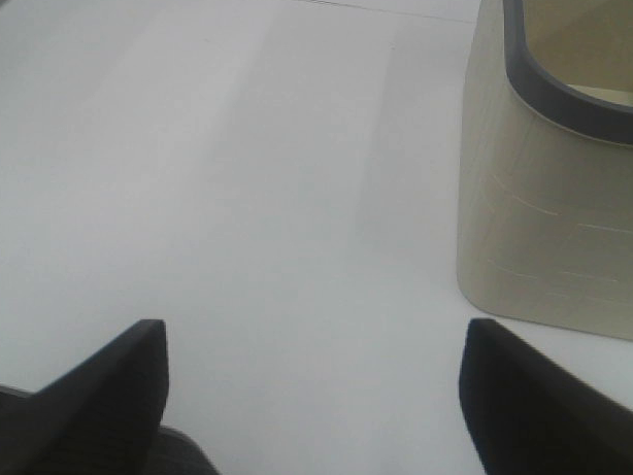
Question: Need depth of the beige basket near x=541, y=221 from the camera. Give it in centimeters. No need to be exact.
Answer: 29 centimeters

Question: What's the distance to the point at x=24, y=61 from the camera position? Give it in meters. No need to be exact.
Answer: 0.57 meters

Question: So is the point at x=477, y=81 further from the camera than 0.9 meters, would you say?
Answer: no

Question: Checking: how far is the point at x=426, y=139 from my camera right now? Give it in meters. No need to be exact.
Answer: 0.51 meters

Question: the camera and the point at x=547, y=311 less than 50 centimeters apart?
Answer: yes

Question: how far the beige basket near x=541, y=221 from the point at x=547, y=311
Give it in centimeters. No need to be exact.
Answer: 10 centimeters

